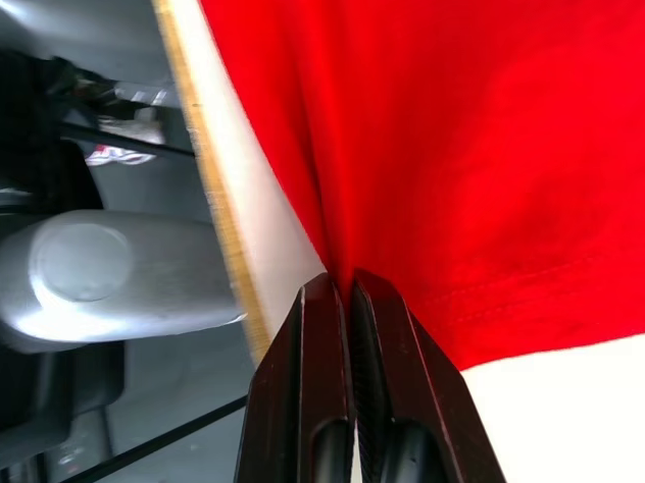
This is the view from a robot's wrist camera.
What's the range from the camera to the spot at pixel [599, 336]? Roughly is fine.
Looks like 10 cm.
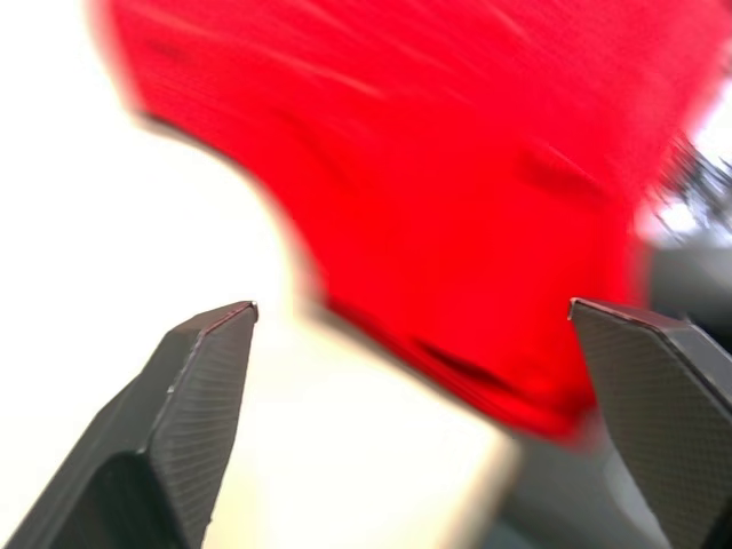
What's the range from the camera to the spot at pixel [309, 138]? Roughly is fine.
Looks like 20 cm.
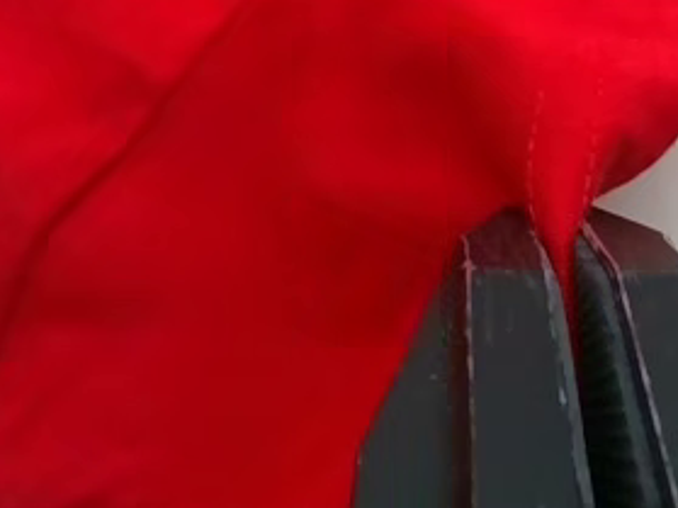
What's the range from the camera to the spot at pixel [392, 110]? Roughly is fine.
Looks like 11 cm.
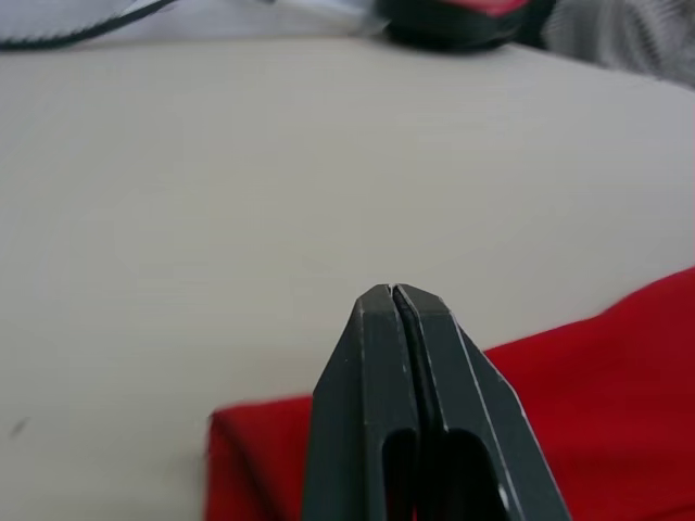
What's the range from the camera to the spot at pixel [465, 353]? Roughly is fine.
Looks like 7 cm.
